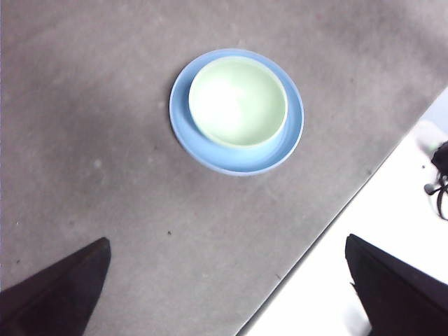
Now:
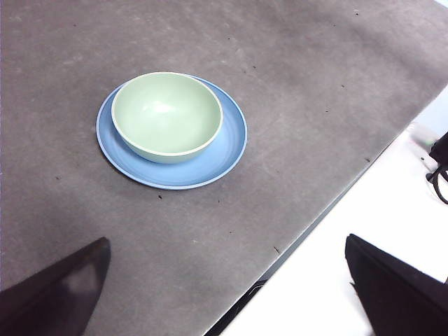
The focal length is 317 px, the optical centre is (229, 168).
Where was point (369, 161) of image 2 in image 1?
[370, 173]
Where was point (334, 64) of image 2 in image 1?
[346, 50]
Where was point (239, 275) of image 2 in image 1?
[244, 303]
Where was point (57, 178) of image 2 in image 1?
[73, 221]
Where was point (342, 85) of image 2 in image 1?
[352, 80]
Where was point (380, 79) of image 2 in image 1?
[393, 67]
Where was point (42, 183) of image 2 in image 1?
[59, 228]
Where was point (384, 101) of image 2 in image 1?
[394, 96]
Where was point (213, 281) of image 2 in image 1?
[221, 311]
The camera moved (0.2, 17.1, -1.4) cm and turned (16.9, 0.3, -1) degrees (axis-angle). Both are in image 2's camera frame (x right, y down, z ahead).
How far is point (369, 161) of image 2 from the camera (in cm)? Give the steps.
Match in image 1: (370, 173)
Lens distortion: small
With the camera's turn undone = (370, 173) rotated by (-16.9, -0.3, 1) degrees = (374, 272)
Parallax in y = 272 − 161 = 111 px
Pixels from centre = 272 − 168 = 104 px
Depth = (focal length × move down − pixels from centre × move ahead) ÷ parallax = (317 × 17.1 − 104 × (-1.4)) ÷ 111 = (5420.7 − (-145.6)) ÷ 111 = 5566.3 ÷ 111 = 50.1 cm
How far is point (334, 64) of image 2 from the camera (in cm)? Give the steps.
Match in image 1: (346, 50)
Lens distortion: small
With the camera's turn undone = (346, 50) rotated by (-16.9, -0.3, 1) degrees = (338, 151)
Parallax in y = 151 − 64 = 87 px
Pixels from centre = 151 − 168 = -17 px
Depth = (focal length × move down − pixels from centre × move ahead) ÷ parallax = (317 × 17.1 − (-17) × (-1.4)) ÷ 87 = (5420.7 − 23.8) ÷ 87 = 5396.9 ÷ 87 = 62.0 cm
